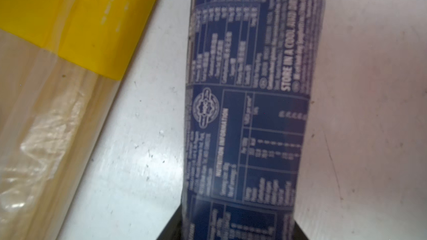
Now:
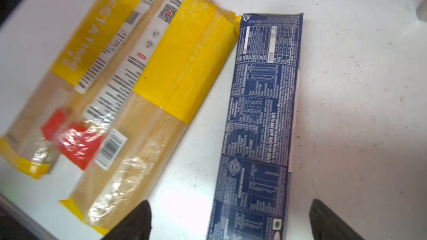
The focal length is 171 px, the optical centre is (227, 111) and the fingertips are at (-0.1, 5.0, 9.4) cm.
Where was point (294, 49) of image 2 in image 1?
out of view
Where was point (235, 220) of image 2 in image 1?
[210, 226]
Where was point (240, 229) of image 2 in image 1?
out of view
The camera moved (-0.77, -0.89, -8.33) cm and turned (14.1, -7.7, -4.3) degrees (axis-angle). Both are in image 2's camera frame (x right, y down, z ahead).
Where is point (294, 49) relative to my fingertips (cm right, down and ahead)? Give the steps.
Same point in image 1: out of view, so can't triangulate
Estimated depth ≈ 17.6 cm
Right of the camera ≈ 6.8 cm
Down from the camera ≈ -6.1 cm
From the fingertips = (right, down, depth) - fingertips = (6.8, -6.1, 17.6) - (-0.1, 5.0, 9.4) = (6.9, -11.1, 8.2) cm
Would the fingertips close on that exact spot? no
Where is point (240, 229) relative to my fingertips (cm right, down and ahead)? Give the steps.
Same point in image 1: out of view, so can't triangulate
Estimated depth ≈ 15.2 cm
Right of the camera ≈ 1.1 cm
Down from the camera ≈ 9.9 cm
From the fingertips = (right, down, depth) - fingertips = (1.1, 9.9, 15.2) - (-0.1, 5.0, 9.4) = (1.2, 4.9, 5.8) cm
Would the fingertips close on that exact spot? no
